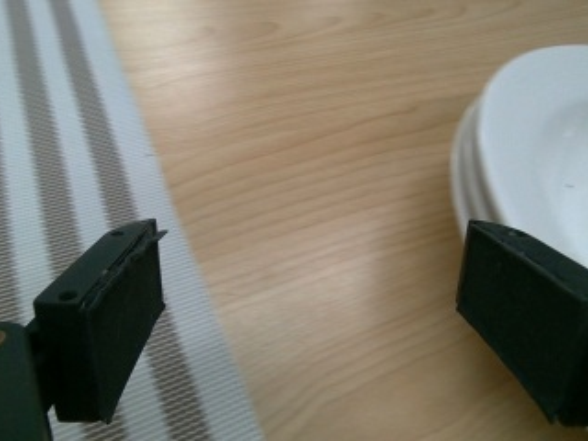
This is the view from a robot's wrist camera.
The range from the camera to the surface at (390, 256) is 6.8 in.
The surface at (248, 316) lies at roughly 5.7 in from the camera.
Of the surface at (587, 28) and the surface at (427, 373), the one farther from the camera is the surface at (587, 28).
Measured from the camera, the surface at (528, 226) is 5.3 in away.
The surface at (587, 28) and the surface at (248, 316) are 15.2 in apart.
